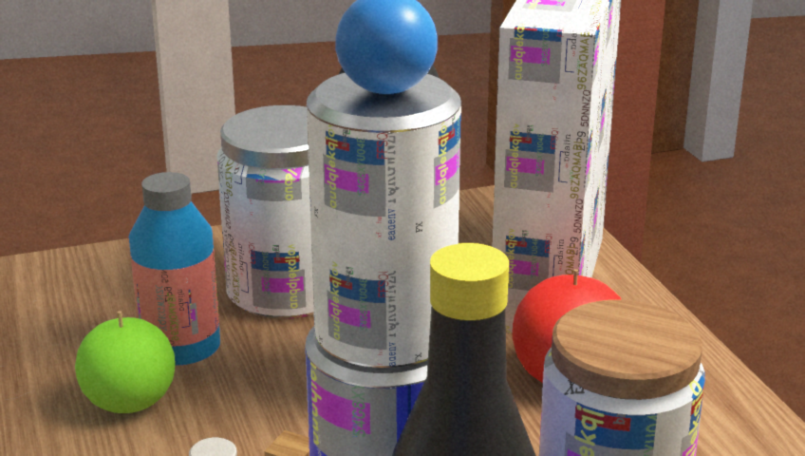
distance from camera to the ball at (385, 44)?
[A] 84.2 centimetres
[B] 52.9 centimetres
[B]
distance from camera to point (495, 8)?
[A] 145.0 centimetres
[B] 312.7 centimetres
[B]
What's the range from the camera to the box at (552, 139)?
[A] 82.0 centimetres
[B] 21.8 centimetres
[C] 42.3 centimetres
[A]
At what distance from the camera does the can at (380, 215) appear?
[A] 90.0 centimetres
[B] 54.9 centimetres
[C] 147.8 centimetres
[D] 242.6 centimetres
[B]
Quick sanity check: the jar at (267, 211) more than 200 centimetres out from the camera?
[A] No
[B] Yes
[A]
How far is the ball at (385, 44) from the can at (380, 215)?
[A] 2.5 centimetres
[B] 7.2 centimetres
[C] 1.5 centimetres
[D] 4.2 centimetres
[B]
What's the distance from my viewpoint to point (290, 131)?
[A] 87.5 centimetres
[B] 53.2 centimetres
[A]
Point (216, 311) closer than 200 centimetres to the lens?
[A] Yes
[B] No
[A]
